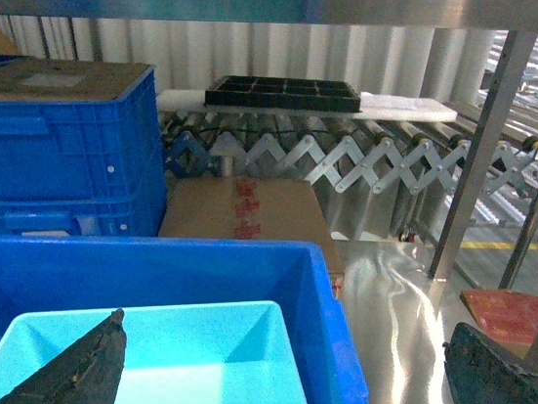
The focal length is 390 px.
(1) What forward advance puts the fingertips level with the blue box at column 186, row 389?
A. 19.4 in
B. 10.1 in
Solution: B
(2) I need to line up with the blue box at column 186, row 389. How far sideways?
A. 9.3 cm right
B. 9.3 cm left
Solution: B
